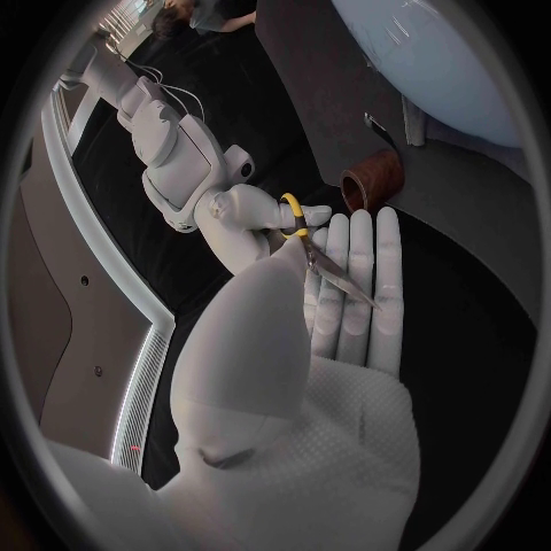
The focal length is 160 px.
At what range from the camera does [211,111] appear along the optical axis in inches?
26.19

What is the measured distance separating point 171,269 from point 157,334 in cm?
51.8

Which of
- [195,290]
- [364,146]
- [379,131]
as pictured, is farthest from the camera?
[195,290]

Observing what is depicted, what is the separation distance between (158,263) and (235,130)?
111.2cm

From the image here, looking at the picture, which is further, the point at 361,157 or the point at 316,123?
the point at 316,123

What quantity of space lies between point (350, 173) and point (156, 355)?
5.290ft

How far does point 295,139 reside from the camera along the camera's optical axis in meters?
0.824

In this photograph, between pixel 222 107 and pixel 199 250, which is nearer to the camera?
pixel 222 107

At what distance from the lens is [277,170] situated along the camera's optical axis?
3.086 ft

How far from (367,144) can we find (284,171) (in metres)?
0.760

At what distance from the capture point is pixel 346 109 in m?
0.270

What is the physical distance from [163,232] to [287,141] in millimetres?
1095

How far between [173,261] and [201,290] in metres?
0.354

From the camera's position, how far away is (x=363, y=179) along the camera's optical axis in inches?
8.66

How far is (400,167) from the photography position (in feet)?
0.688

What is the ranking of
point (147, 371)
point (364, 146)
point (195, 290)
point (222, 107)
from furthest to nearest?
point (195, 290)
point (147, 371)
point (222, 107)
point (364, 146)

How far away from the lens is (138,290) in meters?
1.121

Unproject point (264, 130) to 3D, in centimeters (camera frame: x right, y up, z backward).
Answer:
(-7.2, 70.7, -78.8)

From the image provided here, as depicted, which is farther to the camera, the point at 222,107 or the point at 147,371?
the point at 147,371

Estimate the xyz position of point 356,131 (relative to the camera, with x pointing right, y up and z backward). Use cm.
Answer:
(19.2, 27.7, -28.3)

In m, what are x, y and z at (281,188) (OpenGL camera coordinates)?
(0.037, 0.485, -1.019)

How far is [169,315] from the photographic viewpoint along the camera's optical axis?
1.388m

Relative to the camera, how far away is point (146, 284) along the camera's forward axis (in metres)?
1.228
